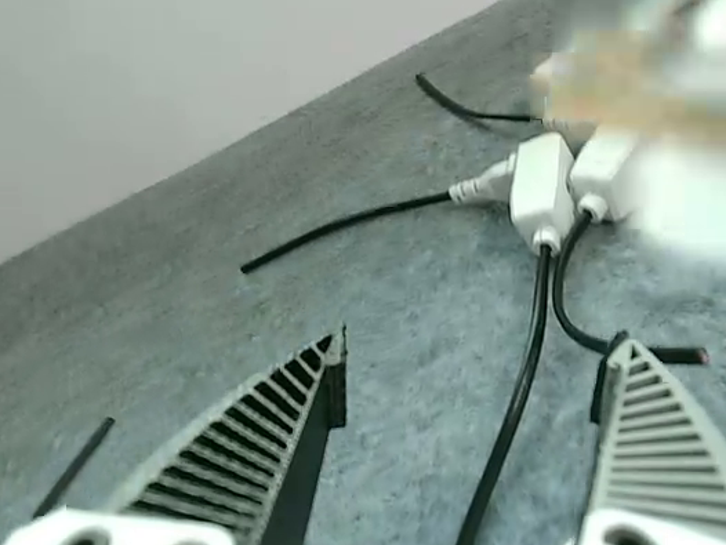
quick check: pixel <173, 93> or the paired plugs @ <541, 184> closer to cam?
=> Pretty sure it's the paired plugs @ <541, 184>.
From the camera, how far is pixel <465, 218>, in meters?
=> Maybe 0.294 meters.
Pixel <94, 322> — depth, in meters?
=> Estimated at 0.356 meters.
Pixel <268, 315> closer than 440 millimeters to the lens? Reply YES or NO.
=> YES
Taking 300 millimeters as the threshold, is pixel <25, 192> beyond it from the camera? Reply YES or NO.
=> YES
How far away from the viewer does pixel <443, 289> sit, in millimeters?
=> 268 millimeters, roughly.
